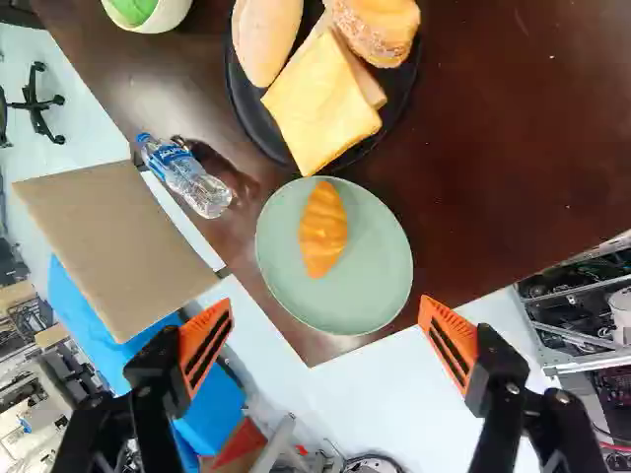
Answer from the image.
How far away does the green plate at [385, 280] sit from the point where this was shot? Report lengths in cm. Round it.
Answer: 34 centimeters or so.
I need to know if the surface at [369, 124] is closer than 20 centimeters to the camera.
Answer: No
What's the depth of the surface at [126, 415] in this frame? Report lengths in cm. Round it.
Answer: It's roughly 10 centimeters from the lens.
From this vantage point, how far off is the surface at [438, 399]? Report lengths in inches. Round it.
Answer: Roughly 51 inches.
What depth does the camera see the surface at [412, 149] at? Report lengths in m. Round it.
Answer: 0.28 meters, roughly.
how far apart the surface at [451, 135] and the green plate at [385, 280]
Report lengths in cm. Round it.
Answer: 20 centimeters or so.
